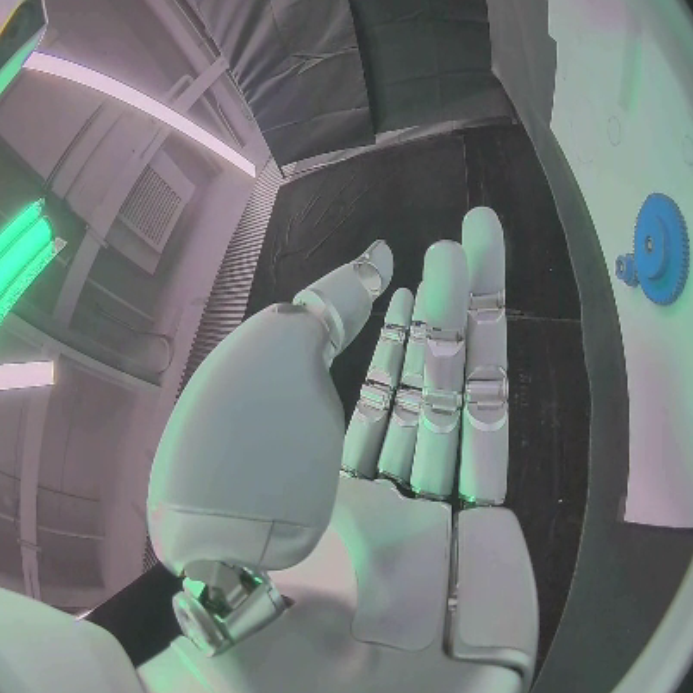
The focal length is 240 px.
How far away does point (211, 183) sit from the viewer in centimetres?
177.3

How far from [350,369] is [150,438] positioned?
4.851 ft

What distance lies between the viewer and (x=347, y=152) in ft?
3.869

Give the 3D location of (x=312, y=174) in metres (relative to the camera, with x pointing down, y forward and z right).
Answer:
(-0.822, 1.241, -0.190)

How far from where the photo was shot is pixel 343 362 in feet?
2.622

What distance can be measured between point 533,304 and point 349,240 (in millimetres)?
731

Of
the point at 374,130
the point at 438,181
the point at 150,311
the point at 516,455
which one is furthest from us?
the point at 150,311

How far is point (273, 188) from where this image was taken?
1.389 meters

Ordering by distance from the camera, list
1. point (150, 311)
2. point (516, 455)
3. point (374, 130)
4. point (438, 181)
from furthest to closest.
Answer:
1. point (150, 311)
2. point (374, 130)
3. point (438, 181)
4. point (516, 455)

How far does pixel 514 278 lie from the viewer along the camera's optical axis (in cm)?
67.2

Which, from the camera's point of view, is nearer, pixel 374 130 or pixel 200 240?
pixel 374 130

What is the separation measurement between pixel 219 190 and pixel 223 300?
3.621 feet

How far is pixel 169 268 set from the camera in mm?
1443

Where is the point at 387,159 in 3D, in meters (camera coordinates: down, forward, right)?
(-0.753, 1.029, 0.216)

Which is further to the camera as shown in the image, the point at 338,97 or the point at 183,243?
the point at 183,243

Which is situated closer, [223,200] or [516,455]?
[516,455]

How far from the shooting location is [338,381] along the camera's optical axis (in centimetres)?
78.2

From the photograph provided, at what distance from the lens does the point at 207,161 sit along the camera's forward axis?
1740 mm

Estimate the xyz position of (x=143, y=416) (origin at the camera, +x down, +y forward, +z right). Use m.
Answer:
(0.388, 1.176, -1.355)

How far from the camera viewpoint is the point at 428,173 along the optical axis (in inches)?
35.44

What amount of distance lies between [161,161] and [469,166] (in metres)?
2.196

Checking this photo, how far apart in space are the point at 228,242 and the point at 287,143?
0.666m

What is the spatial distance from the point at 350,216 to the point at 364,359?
55.4 centimetres
